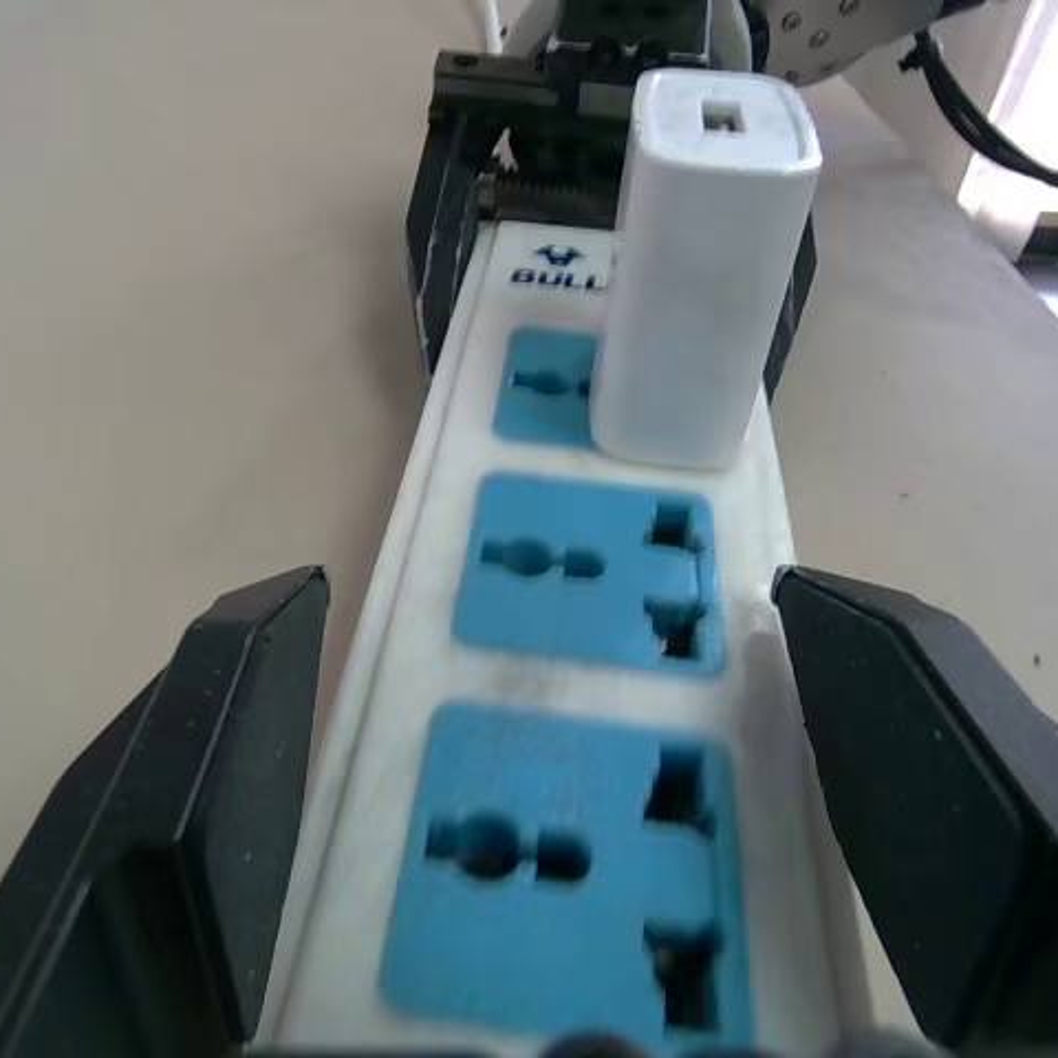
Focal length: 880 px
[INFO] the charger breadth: 2.3 centimeters
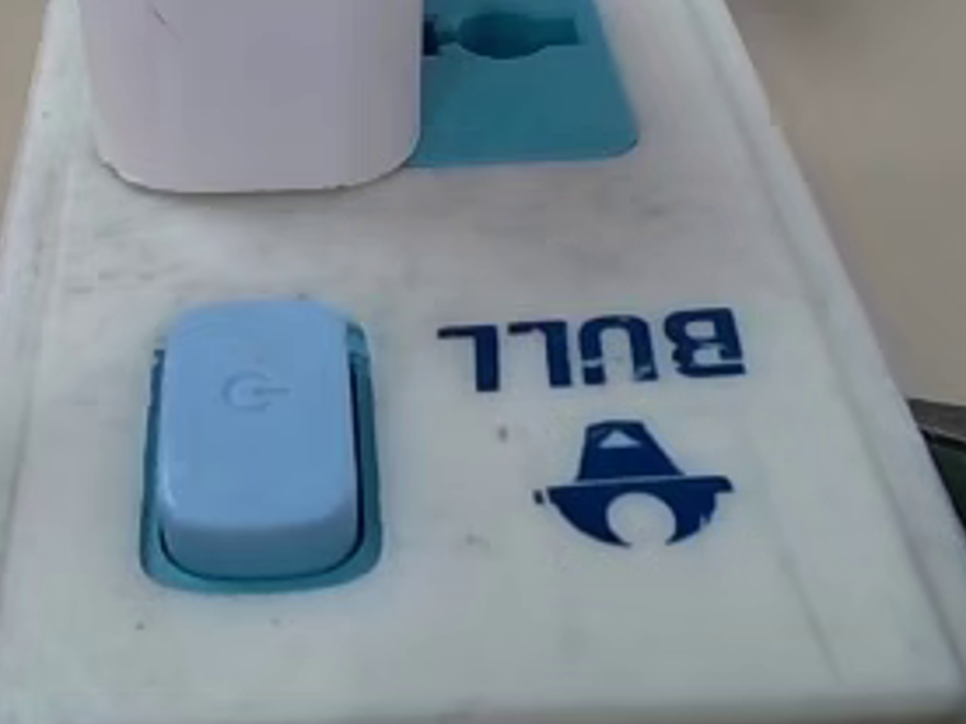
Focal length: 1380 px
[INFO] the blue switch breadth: 1.2 centimeters
